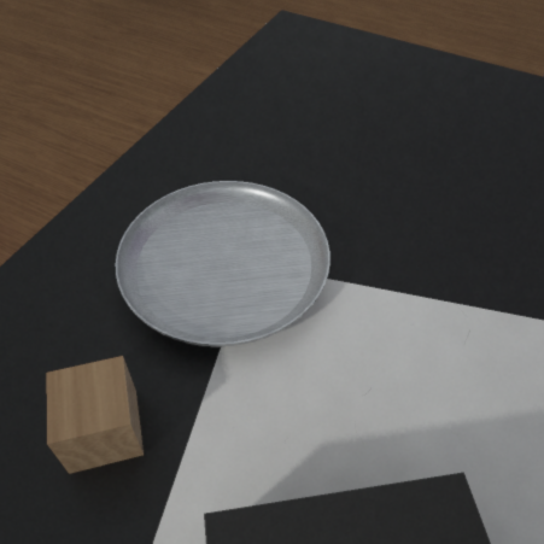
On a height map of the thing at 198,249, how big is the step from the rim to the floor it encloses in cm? 1.1
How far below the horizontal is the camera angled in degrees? 51
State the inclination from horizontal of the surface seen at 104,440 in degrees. 90
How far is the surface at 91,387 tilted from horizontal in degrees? 0
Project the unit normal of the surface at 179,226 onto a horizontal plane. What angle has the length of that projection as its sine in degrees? 0
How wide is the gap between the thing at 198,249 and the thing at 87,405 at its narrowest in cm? 3.1
